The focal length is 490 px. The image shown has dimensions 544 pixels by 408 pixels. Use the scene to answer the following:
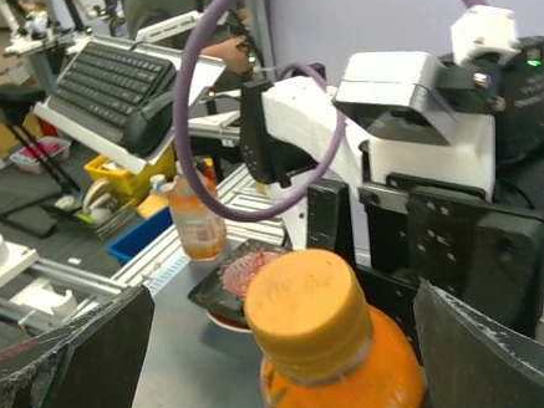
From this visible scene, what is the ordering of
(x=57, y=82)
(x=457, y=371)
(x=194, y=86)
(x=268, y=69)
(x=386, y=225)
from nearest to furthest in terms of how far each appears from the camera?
(x=457, y=371) < (x=386, y=225) < (x=194, y=86) < (x=268, y=69) < (x=57, y=82)

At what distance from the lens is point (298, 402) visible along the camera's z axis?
6.69 inches

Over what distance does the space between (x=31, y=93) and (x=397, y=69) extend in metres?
2.84

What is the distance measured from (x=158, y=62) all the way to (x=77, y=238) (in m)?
2.10

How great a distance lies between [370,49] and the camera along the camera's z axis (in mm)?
732

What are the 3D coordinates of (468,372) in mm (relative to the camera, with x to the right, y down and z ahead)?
(43, 37, 102)

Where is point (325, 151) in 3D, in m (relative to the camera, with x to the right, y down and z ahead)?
(0.047, -0.046, 0.426)

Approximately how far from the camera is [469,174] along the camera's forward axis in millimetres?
204

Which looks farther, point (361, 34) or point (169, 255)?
point (169, 255)

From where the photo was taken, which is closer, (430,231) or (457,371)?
(457,371)

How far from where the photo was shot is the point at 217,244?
976mm

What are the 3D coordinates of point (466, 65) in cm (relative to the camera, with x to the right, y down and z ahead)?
(7.4, -5.3, 18.6)

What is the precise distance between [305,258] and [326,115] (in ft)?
0.92

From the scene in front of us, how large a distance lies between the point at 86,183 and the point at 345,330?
3200 mm

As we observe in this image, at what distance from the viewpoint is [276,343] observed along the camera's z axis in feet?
0.51

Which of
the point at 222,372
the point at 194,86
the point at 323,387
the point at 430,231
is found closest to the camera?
the point at 323,387

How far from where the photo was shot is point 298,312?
15.5 cm

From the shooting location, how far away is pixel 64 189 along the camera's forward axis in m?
3.00

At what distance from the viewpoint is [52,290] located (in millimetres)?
985

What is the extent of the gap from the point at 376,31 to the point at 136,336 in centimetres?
67.6

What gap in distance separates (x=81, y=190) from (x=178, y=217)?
223.0 centimetres

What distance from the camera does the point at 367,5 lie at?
27.62 inches

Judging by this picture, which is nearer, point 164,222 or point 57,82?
point 57,82
